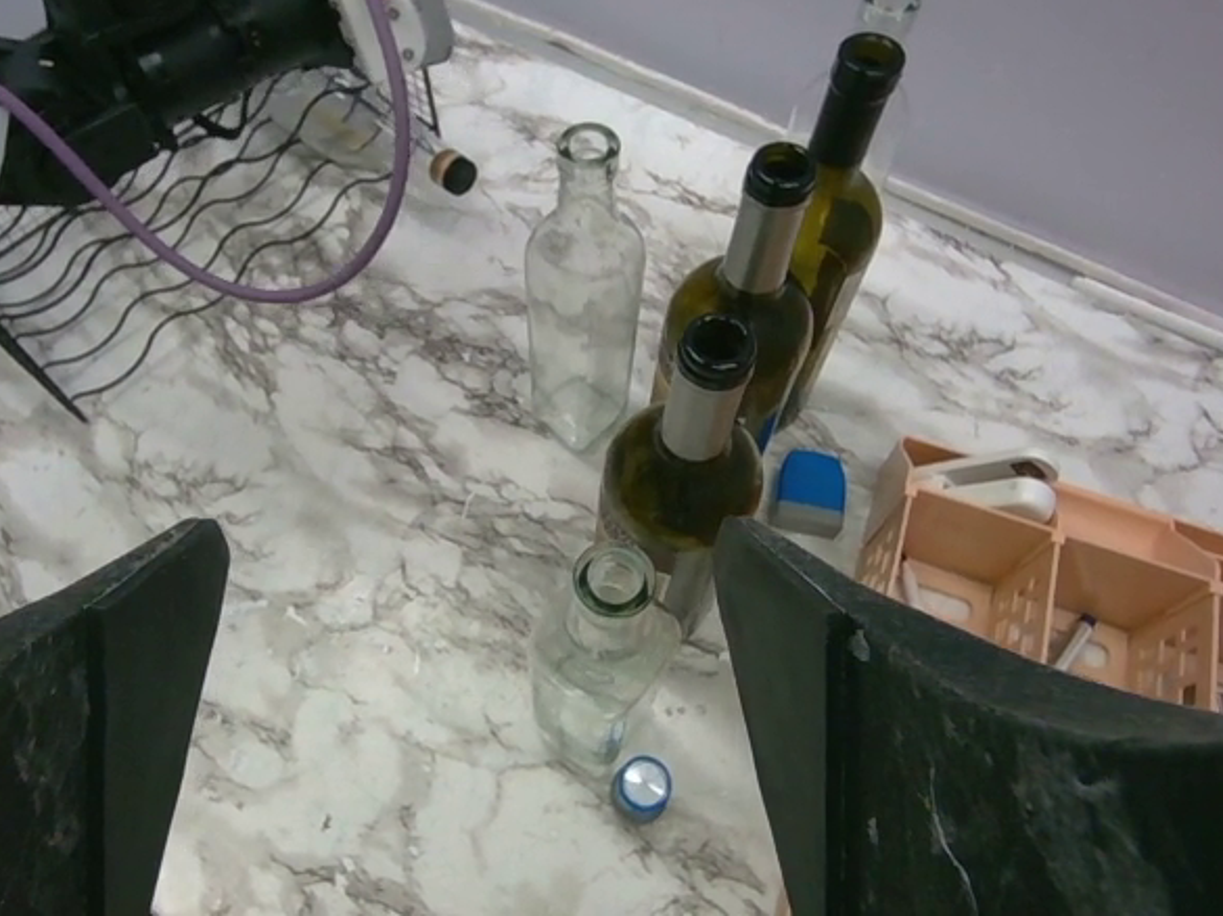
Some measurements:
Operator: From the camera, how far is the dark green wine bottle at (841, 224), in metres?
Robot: 0.463
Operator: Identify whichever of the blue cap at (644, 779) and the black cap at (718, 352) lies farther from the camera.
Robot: blue cap
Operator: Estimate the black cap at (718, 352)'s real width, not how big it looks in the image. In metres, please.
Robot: 0.027
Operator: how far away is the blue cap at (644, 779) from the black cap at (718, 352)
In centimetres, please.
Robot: 25.1
